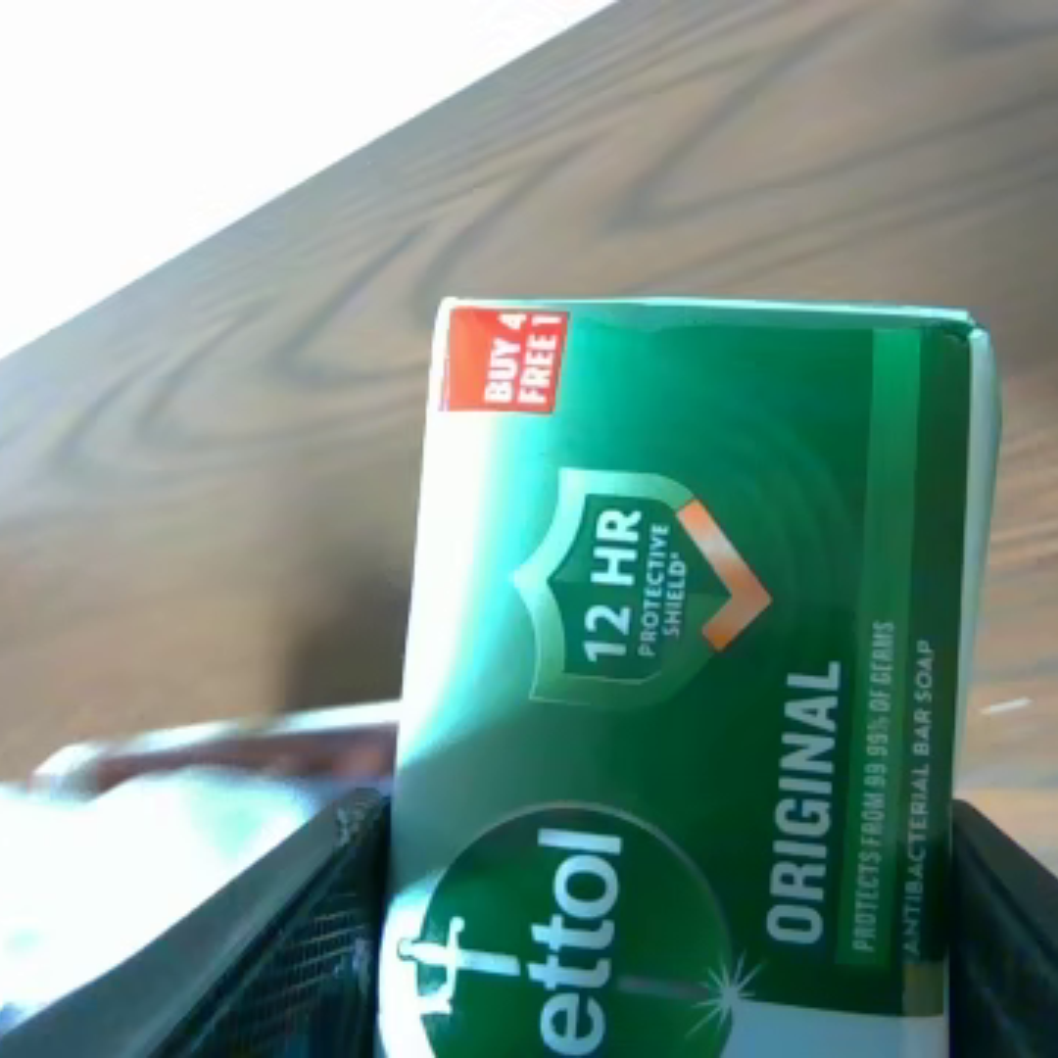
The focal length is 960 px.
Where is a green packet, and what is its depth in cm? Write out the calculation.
Location: (709, 480)
Edges: (406, 660), (962, 708)
Span in pixels = sqrt((962 - 406)**2 + (708 - 660)**2) = 558 px
Real span ~ 4.8 cm
Depth = focal length * real span / span in pixels = 960 * 4.8 / 558 = 8.3 cm
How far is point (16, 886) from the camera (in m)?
0.24
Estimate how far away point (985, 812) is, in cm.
25.6
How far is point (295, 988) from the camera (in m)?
0.07
